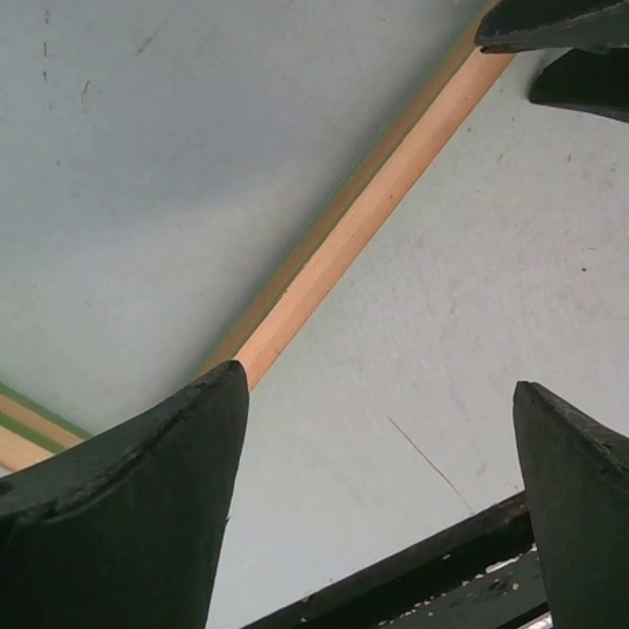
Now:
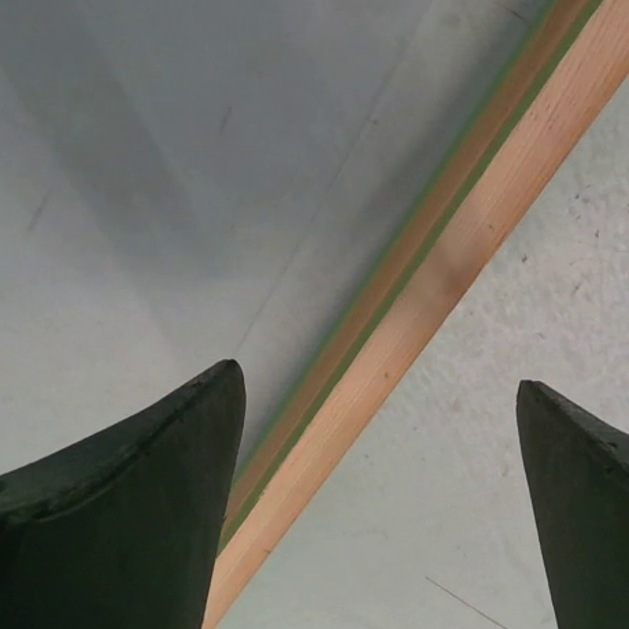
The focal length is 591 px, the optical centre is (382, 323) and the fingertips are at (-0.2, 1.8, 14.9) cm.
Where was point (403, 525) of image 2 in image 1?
[372, 356]
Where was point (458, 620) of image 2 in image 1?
[410, 468]
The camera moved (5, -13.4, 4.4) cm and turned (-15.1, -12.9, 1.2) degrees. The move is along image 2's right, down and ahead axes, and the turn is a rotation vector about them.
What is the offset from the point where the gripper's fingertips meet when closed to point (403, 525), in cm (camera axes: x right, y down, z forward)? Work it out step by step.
In image 1: (372, 356)
Lens distortion: small
Corrected for the turn = (372, 356) rotated by (15.1, 12.9, -1.2) degrees = (508, 195)
Disparity in y = 195 - 525 = -330 px
Pixels from centre = 195 - 323 = -128 px
Depth = (focal length * move down - pixels from centre * move ahead) / disparity = (591 * (-13.4) - (-128) * 4.4) / (-330) = (-7919.4 - (-563.2)) / (-330) = -7356.2 / (-330) = 22.3 cm
Right of the camera = (x - centre x) * depth / focal length = (403 - 382) * 22.3 / 591 = 0.8 cm
Down from the camera = (y - centre y) * depth / focal length = (525 - 323) * 22.3 / 591 = 7.6 cm
Offset = (right, down, depth) - fingertips = (0.8, 7.6, 22.3) - (-0.2, 1.8, 14.9) = (1.0, 5.8, 7.4) cm
Between the fingers? no
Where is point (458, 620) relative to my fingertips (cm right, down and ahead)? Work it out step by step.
In image 1: (410, 468)
Lens distortion: small
Corrected for the turn = (410, 468) rotated by (15.1, 12.9, -1.2) degrees = (547, 309)
Disparity in y = 309 - 620 = -311 px
Pixels from centre = 309 - 323 = -14 px
Depth = (focal length * move down - pixels from centre * move ahead) / disparity = (591 * (-13.4) - (-14) * 4.4) / (-311) = (-7919.4 - (-61.6)) / (-311) = -7857.8 / (-311) = 25.3 cm
Right of the camera = (x - centre x) * depth / focal length = (458 - 382) * 25.3 / 591 = 3.3 cm
Down from the camera = (y - centre y) * depth / focal length = (620 - 323) * 25.3 / 591 = 12.7 cm
Offset = (right, down, depth) - fingertips = (3.3, 12.7, 25.3) - (-0.2, 1.8, 14.9) = (3.5, 10.9, 10.4) cm
Between the fingers? no
